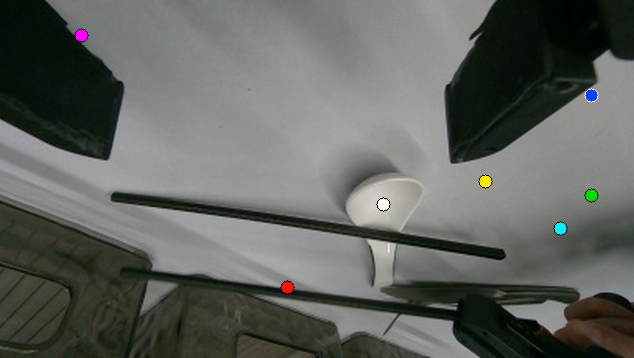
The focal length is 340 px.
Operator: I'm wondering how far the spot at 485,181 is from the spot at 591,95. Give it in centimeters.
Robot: 7.0
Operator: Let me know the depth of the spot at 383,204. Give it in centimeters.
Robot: 19.6
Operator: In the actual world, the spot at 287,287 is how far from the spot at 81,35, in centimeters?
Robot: 19.4
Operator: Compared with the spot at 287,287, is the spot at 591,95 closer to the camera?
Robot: yep
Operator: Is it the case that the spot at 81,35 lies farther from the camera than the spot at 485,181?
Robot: nope
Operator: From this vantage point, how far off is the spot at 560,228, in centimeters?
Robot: 26.1
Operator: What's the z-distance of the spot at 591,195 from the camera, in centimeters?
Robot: 24.0
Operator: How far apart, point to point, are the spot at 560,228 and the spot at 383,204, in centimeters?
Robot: 16.6
